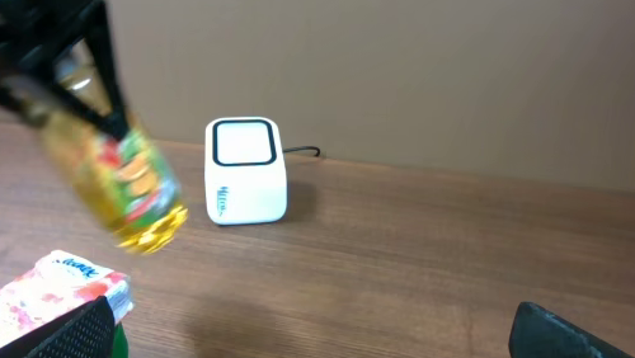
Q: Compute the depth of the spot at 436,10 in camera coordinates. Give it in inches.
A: 20.5 in
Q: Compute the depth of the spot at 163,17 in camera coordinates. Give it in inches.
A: 23.3 in
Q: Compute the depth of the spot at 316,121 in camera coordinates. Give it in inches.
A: 24.5 in
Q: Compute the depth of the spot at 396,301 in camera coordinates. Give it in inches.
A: 14.4 in
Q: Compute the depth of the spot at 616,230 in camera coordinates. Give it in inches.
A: 19.1 in
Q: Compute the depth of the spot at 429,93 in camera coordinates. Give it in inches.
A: 22.4 in
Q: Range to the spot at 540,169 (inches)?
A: 23.2 in
